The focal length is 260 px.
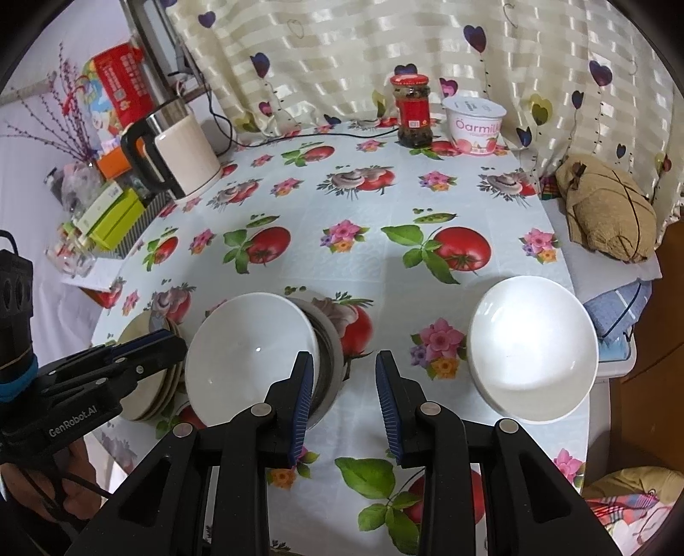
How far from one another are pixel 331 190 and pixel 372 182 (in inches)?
2.46

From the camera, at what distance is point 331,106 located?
486mm

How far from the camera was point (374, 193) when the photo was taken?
35.2 cm

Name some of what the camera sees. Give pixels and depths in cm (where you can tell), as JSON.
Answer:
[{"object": "metal dish", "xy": [329, 355], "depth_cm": 19.6}, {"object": "table", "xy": [342, 256], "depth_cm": 29.6}, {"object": "yoghurt tub", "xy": [475, 124], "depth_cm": 31.6}, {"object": "kettle", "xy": [179, 149], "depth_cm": 41.2}, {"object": "jar", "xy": [412, 111], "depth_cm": 34.8}, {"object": "white bowl", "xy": [252, 355]}]

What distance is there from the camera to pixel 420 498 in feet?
0.485

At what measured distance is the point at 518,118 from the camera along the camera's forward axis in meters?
0.330

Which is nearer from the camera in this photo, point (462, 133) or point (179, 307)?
point (179, 307)

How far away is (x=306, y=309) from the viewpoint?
21.8cm

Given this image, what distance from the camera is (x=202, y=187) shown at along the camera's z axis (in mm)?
494

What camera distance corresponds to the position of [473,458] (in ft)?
0.209

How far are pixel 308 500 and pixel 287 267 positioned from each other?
0.809ft

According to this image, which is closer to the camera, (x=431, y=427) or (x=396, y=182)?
(x=431, y=427)

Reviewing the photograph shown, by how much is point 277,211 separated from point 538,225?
14.43 inches

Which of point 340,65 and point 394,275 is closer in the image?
point 394,275

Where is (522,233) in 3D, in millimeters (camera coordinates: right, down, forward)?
(218, -69, 257)

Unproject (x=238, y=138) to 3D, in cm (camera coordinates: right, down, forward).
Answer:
(-27.4, -40.6, 58.0)

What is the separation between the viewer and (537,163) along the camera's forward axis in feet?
1.408

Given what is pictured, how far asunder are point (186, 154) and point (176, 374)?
0.448 metres
